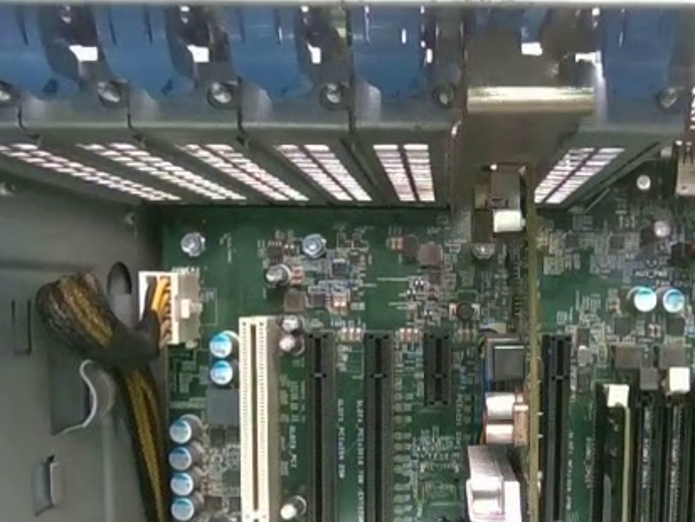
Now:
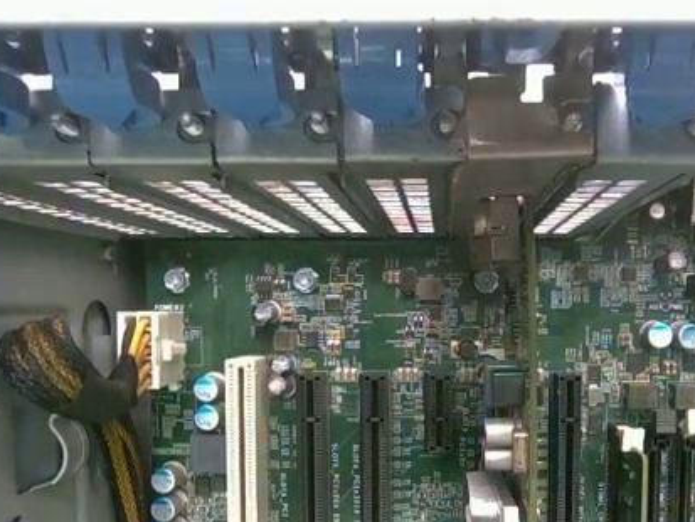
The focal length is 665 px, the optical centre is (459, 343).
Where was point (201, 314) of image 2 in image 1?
[215, 276]
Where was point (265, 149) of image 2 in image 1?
[285, 115]
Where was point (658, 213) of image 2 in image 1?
[644, 184]
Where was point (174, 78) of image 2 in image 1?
[205, 51]
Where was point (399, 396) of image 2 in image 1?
[401, 355]
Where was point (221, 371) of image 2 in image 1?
[235, 329]
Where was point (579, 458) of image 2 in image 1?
[568, 414]
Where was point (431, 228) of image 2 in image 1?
[432, 196]
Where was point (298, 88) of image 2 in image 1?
[315, 61]
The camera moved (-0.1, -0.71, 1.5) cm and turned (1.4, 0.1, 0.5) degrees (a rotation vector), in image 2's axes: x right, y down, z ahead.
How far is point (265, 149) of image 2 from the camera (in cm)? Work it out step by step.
Match in image 1: (285, 115)
Lens distortion: small
Corrected for the turn = (285, 115) rotated by (-1.4, -0.1, -0.5) degrees = (283, 134)
Disparity in x = 283 - 265 = 18 px
Pixels from centre = 283 - 459 = -176 px
Depth = (focal length * move right - pixels from centre * move ahead) / disparity = (665 * (-0.1) - (-176) * 1.5) / 18 = (-66.5 - (-264)) / 18 = 197.5 / 18 = 11.0 cm
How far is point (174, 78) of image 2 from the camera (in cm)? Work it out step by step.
Match in image 1: (205, 51)
Lens distortion: small
Corrected for the turn = (205, 51) rotated by (-1.4, -0.1, -0.5) degrees = (204, 72)
Disparity in x = 204 - 174 = 30 px
Pixels from centre = 204 - 459 = -255 px
Depth = (focal length * move right - pixels from centre * move ahead) / disparity = (665 * (-0.1) - (-255) * 1.5) / 30 = (-66.5 - (-382.5)) / 30 = 316 / 30 = 10.5 cm
